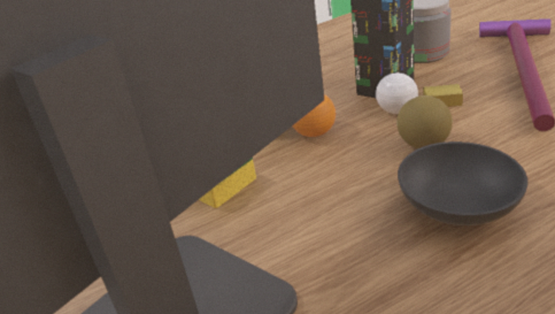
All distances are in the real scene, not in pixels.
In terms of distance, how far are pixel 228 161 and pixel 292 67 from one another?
11.7 cm

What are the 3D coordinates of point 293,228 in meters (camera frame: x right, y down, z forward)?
(0.018, 0.077, 0.573)

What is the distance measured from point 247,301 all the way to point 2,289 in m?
0.216

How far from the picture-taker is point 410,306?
1.535 ft

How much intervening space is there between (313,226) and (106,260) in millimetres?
260

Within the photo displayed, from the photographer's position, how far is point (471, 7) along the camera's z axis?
104.6 centimetres

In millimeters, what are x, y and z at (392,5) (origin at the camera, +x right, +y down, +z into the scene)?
(154, -203, 692)

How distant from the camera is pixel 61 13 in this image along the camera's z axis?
1.034 ft

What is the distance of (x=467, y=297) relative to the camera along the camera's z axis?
46.8 centimetres

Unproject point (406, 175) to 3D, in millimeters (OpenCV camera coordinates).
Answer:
(143, 20, 583)

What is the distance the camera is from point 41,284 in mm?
356

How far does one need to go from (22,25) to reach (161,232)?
6.90 inches

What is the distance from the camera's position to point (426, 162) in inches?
23.73

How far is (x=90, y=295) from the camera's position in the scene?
0.531m

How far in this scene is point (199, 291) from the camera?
1.647ft

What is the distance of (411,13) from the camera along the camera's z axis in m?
0.750

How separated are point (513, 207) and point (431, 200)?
8.9 cm
